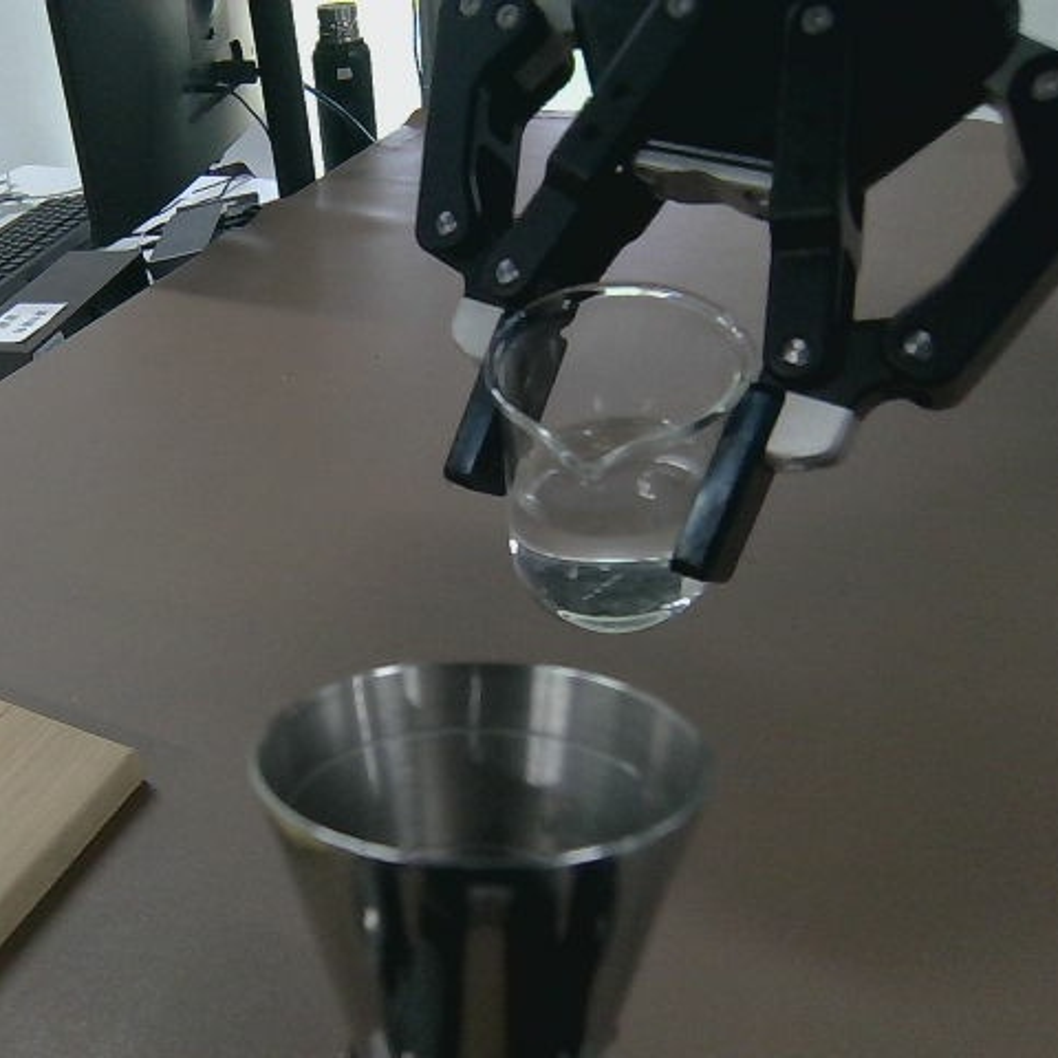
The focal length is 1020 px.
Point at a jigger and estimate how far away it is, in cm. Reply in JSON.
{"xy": [481, 821], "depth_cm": 12.6}
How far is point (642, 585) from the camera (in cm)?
20.5
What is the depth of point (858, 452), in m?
0.544
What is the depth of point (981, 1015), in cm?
29.6
